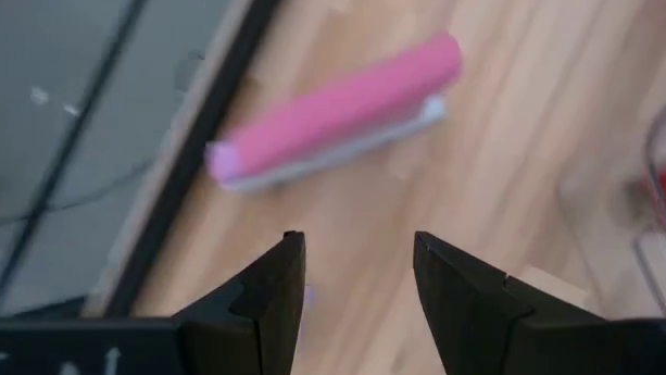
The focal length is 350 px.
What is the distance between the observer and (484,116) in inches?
9.94

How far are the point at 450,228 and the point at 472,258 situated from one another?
17.0 centimetres

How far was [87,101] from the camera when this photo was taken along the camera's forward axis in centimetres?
131.4

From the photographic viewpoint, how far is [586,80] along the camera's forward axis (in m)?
0.244

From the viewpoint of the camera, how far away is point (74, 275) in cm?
125.4

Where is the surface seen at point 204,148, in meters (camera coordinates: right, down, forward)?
(-0.102, -0.031, 0.279)

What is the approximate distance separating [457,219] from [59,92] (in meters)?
1.626

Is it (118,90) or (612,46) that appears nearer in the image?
(612,46)

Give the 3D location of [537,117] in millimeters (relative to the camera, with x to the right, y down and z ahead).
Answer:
(143, -49, 247)

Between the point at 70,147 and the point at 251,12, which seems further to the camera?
the point at 70,147

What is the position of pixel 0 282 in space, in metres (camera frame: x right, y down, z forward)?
(-1.249, 0.355, 1.295)

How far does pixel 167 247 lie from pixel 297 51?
0.620 ft

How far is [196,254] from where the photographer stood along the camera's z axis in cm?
27.8

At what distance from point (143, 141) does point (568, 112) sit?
131.9 cm

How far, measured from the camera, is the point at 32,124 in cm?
134.6

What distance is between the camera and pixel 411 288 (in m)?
0.249

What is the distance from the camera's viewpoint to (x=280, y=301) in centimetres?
7.4

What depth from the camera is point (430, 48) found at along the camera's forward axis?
18.5 centimetres

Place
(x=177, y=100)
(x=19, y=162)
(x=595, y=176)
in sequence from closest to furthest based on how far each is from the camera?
(x=595, y=176) → (x=177, y=100) → (x=19, y=162)

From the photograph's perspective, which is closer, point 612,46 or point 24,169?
point 612,46

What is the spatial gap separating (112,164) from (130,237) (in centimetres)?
119.4

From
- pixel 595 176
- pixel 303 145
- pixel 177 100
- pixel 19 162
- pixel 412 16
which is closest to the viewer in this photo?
pixel 303 145

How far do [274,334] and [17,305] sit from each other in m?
1.727
